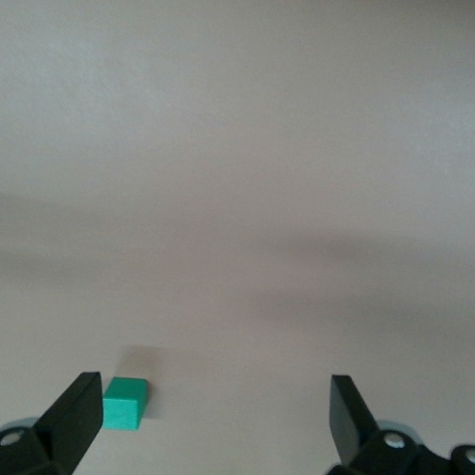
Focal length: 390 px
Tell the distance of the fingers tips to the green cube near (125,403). 40.9 centimeters, roughly.
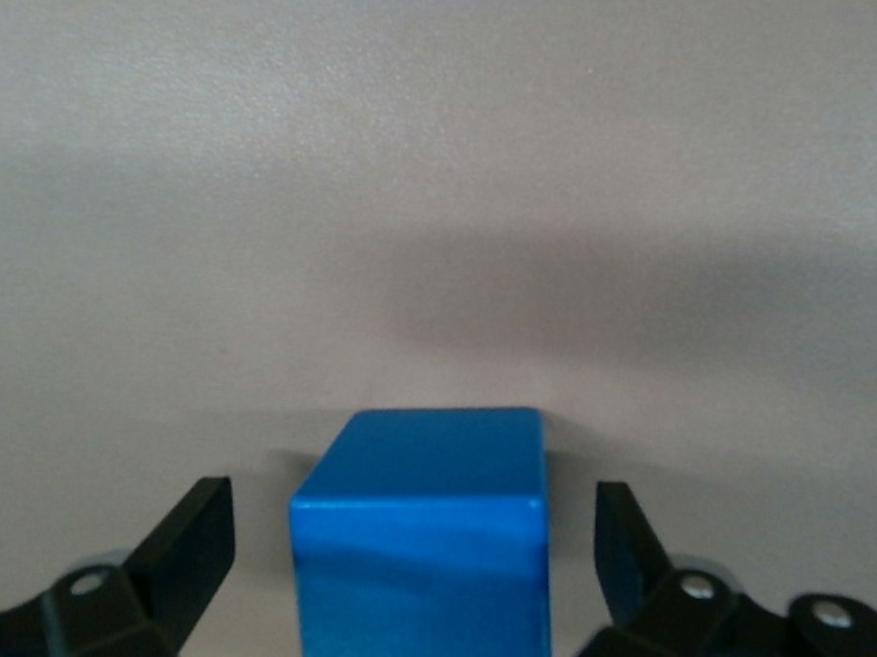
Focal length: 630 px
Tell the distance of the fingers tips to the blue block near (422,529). 5.0 centimeters, roughly.
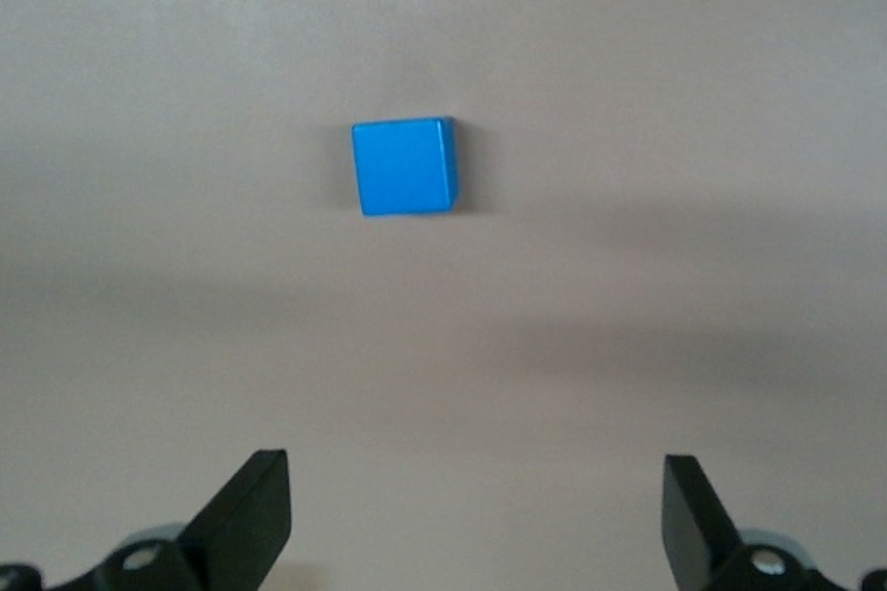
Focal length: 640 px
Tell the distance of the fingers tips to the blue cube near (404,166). 20.7 centimeters, roughly.
